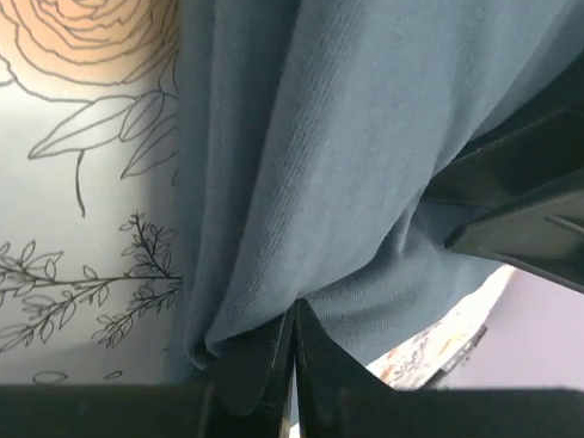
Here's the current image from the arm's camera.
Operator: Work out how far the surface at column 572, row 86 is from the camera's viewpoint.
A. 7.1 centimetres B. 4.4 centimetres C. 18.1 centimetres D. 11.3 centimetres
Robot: C
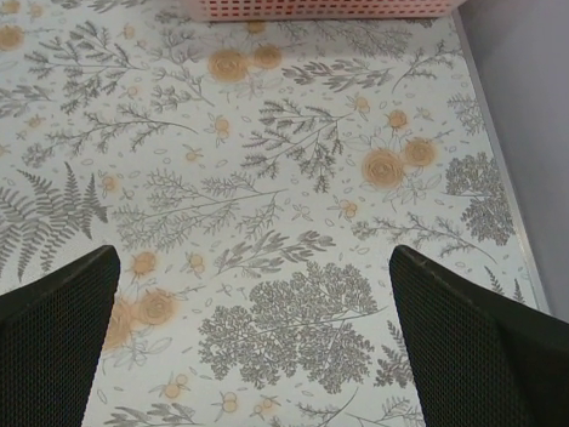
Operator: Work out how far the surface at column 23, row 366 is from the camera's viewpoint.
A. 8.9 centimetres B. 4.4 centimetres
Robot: A
